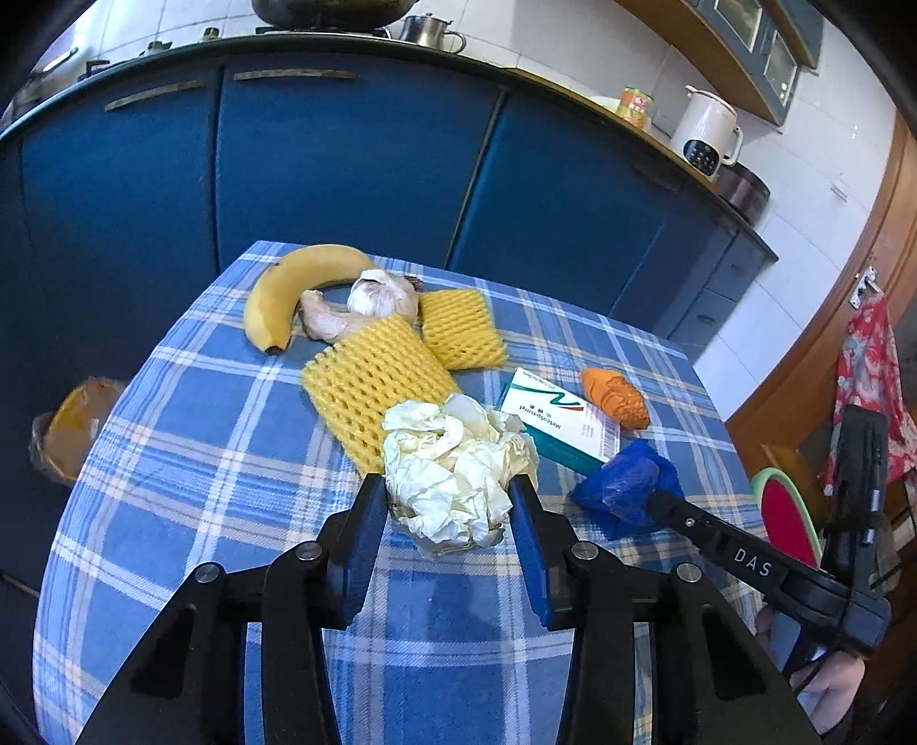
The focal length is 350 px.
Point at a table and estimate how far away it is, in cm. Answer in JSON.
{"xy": [189, 435], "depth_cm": 16.3}
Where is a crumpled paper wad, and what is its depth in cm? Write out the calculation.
Location: (452, 465)
Edges: (453, 395), (471, 549)
Size in the image = √((471 − 453)² + (549 − 395)²) = 155 px
Physical size ≈ 5.4 cm
Depth = focal length × physical size ÷ size in the image = 350 × 5.4 ÷ 155 = 12.2 cm
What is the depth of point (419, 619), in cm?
13.8
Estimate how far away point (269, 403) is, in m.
0.194
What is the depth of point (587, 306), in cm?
77.9
